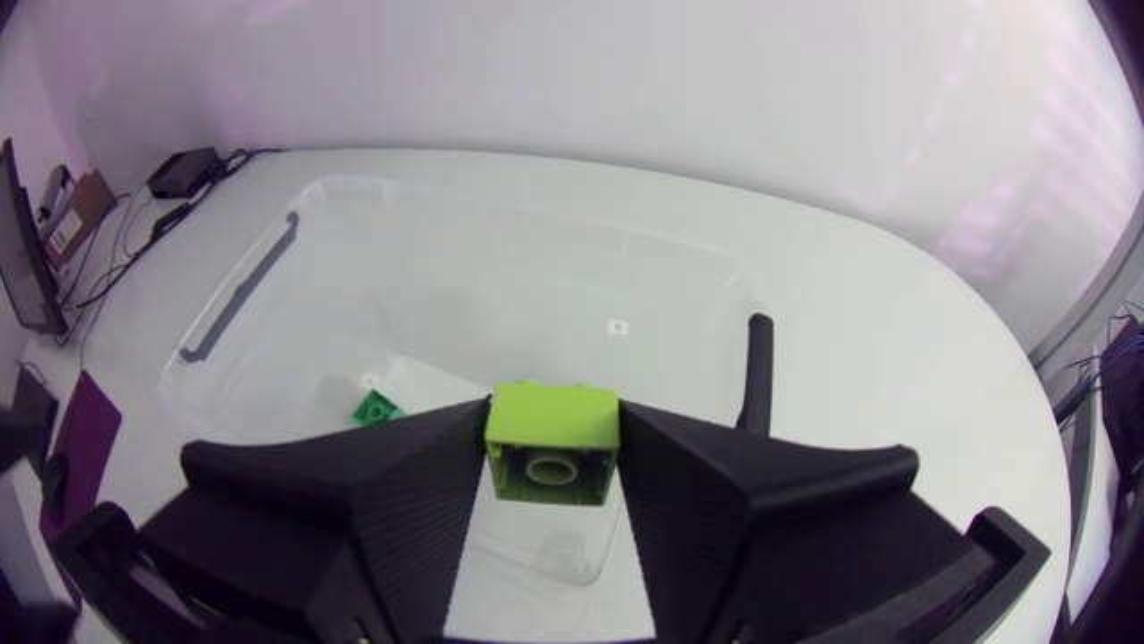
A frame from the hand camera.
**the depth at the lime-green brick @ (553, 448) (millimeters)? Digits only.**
114

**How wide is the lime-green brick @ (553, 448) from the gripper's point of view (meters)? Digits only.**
0.039

